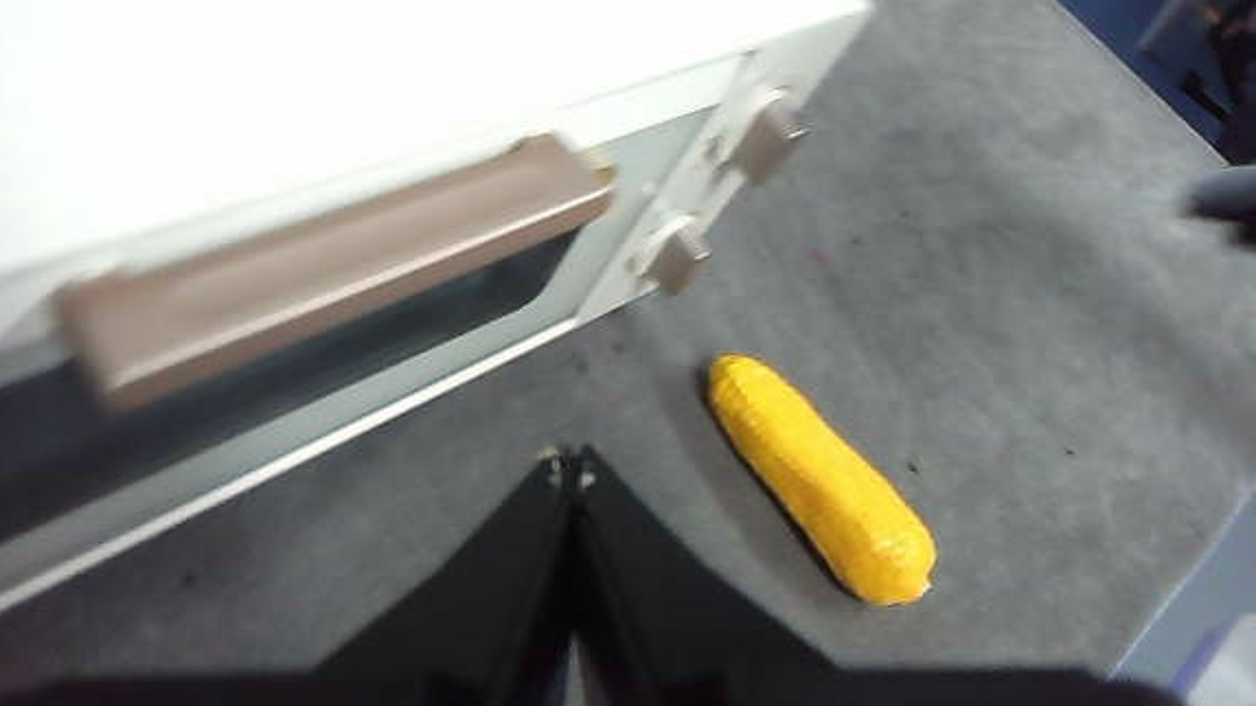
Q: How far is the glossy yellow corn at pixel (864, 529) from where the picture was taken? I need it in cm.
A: Roughly 43.4cm.
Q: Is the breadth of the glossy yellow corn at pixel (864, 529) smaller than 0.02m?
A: No.
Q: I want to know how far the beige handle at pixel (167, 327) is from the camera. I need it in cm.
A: Roughly 20.1cm.
